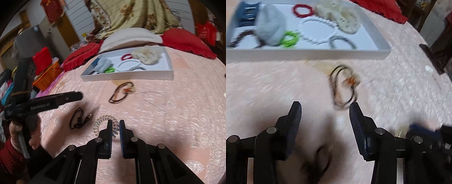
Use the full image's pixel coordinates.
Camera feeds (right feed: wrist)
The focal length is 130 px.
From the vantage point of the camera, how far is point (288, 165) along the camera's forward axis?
13.4cm

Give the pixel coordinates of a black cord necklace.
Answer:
(315, 167)

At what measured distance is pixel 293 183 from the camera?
0.125m

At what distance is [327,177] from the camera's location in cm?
14.4

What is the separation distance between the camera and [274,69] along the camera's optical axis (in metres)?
0.187

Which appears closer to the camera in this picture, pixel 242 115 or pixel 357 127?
pixel 357 127

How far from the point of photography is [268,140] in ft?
0.220

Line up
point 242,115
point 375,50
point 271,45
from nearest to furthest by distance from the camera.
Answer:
1. point 242,115
2. point 271,45
3. point 375,50

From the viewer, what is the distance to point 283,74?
7.43 inches

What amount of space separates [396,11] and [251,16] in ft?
1.889

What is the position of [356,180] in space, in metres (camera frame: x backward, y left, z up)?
(-0.155, -0.028, -0.122)

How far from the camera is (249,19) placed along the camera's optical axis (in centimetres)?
19.3

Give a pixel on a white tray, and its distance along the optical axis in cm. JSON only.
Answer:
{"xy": [305, 57], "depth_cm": 20.9}

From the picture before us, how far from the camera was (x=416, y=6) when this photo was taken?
3.002ft

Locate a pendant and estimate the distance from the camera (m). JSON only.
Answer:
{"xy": [344, 85], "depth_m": 0.223}

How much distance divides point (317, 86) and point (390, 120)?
141mm

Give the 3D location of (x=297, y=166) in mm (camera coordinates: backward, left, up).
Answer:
(-138, 47, -92)

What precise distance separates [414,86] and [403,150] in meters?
0.284

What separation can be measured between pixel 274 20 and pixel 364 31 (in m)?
0.247

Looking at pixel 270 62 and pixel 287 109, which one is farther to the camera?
pixel 270 62
